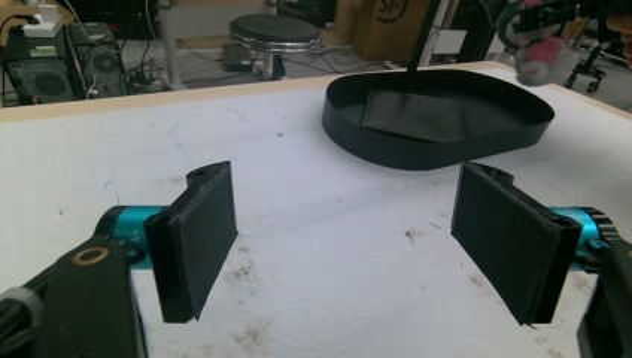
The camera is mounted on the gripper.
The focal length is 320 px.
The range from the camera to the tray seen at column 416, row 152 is 11.2 inches.
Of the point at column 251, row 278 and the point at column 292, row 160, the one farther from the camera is the point at column 292, row 160.
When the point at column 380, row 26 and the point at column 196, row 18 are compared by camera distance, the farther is the point at column 380, row 26.
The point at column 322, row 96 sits 15.8 inches from the camera.
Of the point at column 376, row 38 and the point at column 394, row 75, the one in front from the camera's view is the point at column 394, row 75.
